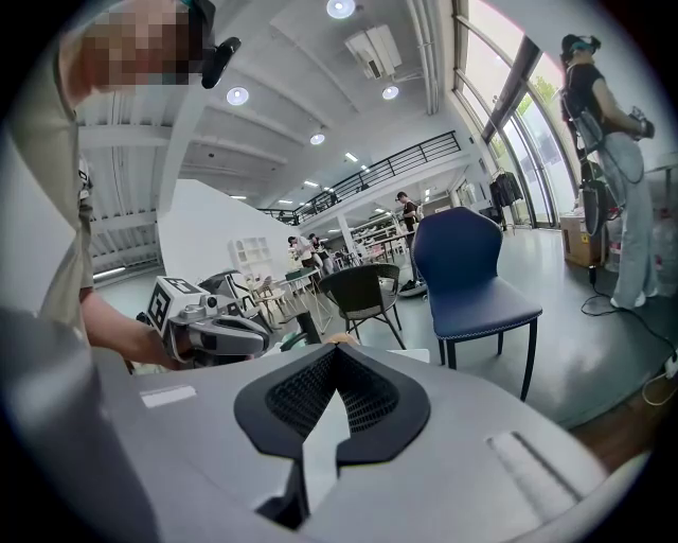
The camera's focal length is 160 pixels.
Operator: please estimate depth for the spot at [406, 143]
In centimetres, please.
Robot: 478.2 cm
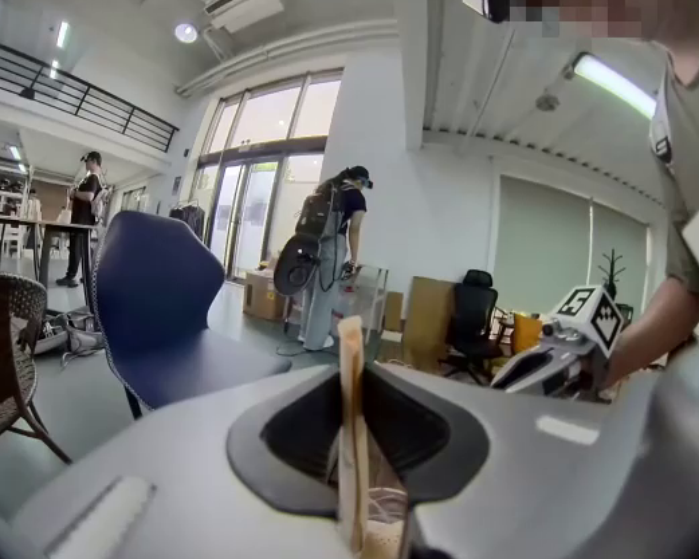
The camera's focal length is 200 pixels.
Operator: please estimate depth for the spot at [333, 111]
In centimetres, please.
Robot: 254.5 cm
